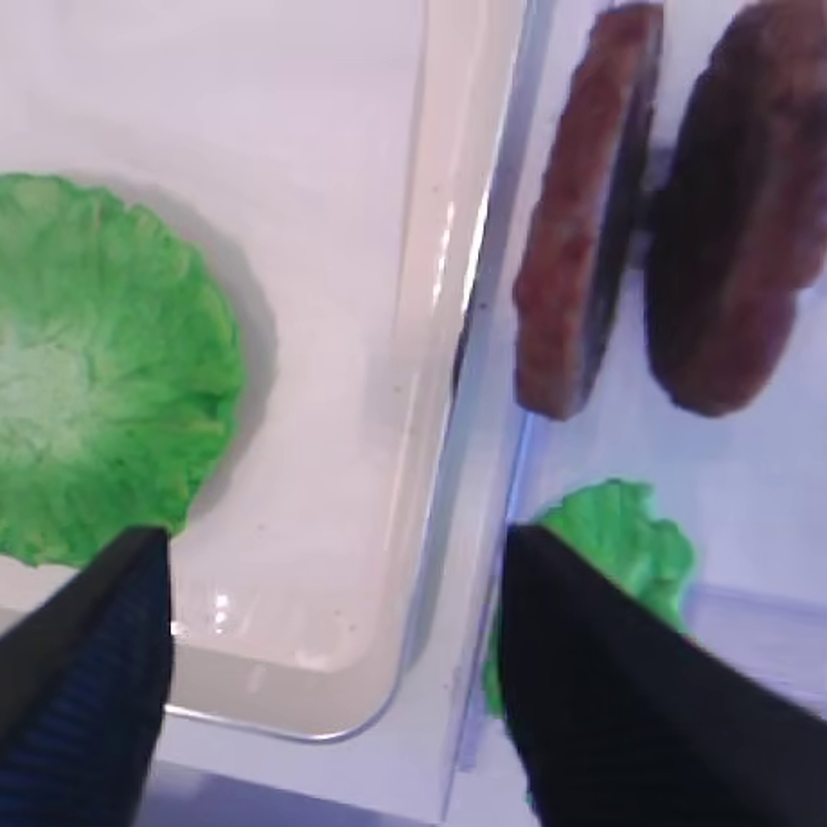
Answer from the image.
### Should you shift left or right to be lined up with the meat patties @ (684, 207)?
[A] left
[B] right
B

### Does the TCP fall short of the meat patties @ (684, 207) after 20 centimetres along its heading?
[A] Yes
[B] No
B

